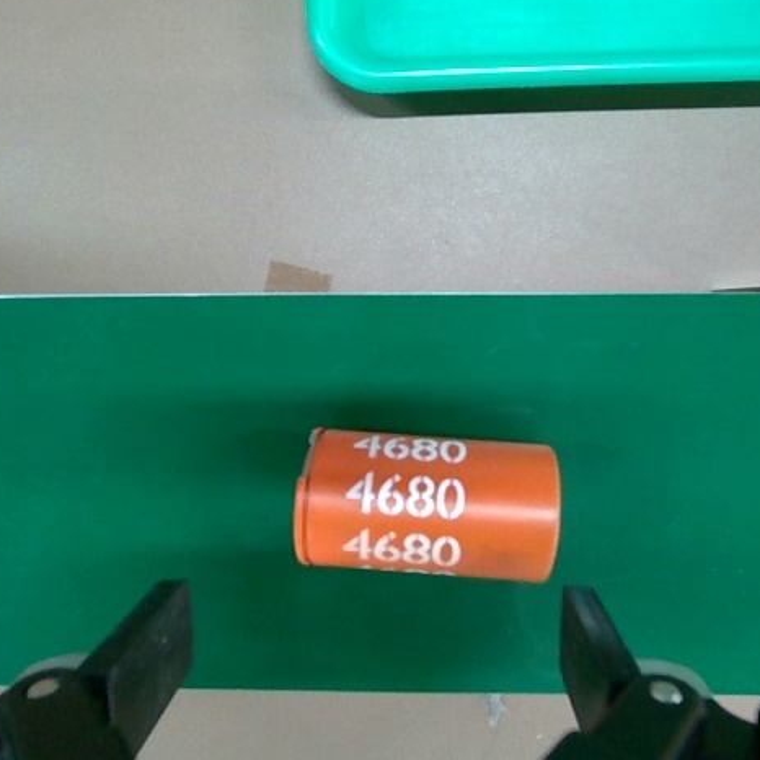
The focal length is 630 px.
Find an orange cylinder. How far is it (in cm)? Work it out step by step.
Location: (431, 506)
Edges: (295, 495), (559, 515)
Size in the image = sqrt((559 - 295)^2 + (515 - 495)^2) = 265 px
True size ≈ 7.2 cm
Distance from the camera = focal length * true size / size in the image = 630 * 7.2 / 265 = 17.1 cm
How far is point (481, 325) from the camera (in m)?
0.219
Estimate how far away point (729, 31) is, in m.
0.272
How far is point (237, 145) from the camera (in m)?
0.284
